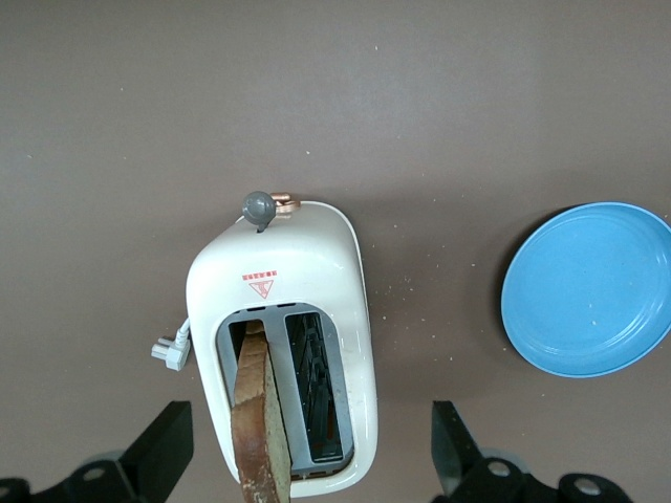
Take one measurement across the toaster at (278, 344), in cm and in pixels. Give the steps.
Actual size ~ 12.8 cm
Edge pixels: (196, 355), (369, 333)
Apparent size = sqrt((369 - 196)**2 + (355 - 333)**2) = 174 px
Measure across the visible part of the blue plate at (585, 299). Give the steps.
Actual size ~ 19.6 cm
Edge pixels: (586, 205), (586, 376)
Apparent size = 376 - 205 = 171 px
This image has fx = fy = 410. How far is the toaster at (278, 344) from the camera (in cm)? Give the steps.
Depth = focal length * actual size / apparent size = 410 * 12.8 / 174 = 30.2 cm
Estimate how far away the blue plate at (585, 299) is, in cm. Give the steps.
Depth = focal length * actual size / apparent size = 410 * 19.6 / 171 = 47.0 cm
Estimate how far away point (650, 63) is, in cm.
39.7
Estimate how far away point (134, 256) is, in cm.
44.5
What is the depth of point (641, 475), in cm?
51.8
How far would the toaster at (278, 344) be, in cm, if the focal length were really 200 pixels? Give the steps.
Depth = focal length * actual size / apparent size = 200 * 12.8 / 174 = 14.7 cm
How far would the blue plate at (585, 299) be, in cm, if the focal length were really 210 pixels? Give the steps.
Depth = focal length * actual size / apparent size = 210 * 19.6 / 171 = 24.1 cm
